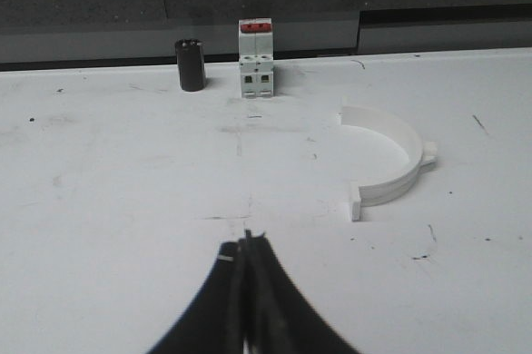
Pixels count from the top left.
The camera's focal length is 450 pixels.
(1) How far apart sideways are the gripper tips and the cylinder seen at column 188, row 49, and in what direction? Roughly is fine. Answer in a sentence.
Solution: It's 6 cm to the left.
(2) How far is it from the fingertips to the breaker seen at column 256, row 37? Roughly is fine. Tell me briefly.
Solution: 37 cm away.
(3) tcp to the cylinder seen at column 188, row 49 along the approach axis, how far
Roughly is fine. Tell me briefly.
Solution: Something like 39 cm.
